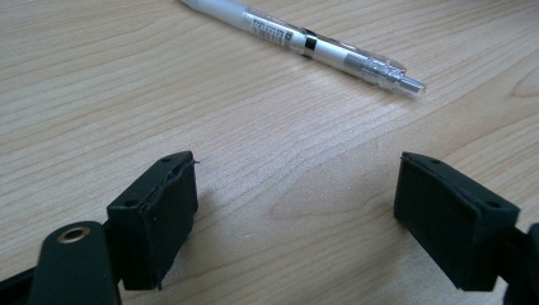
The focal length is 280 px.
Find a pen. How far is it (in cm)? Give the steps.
Location: (365, 65)
Edge pixels: (300, 53), (309, 31)
Size in pixels = sqrt((309 - 300)**2 + (53 - 31)**2) = 24 px
True size ~ 1.1 cm
Distance from the camera = focal length * true size / size in pixels = 280 * 1.1 / 24 = 12.8 cm
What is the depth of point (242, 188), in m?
0.106
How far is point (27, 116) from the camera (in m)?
0.122
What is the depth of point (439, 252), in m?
0.071
